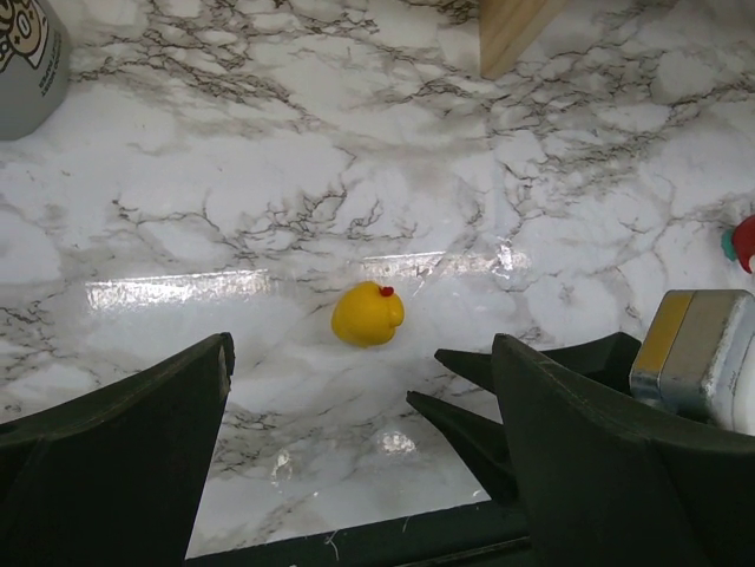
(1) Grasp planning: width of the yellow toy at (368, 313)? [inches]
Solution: 1.6 inches
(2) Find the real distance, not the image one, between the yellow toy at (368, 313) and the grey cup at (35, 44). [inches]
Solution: 9.1 inches
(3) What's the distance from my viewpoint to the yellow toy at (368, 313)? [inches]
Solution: 10.5 inches
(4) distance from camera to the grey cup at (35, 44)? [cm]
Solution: 24.6 centimeters
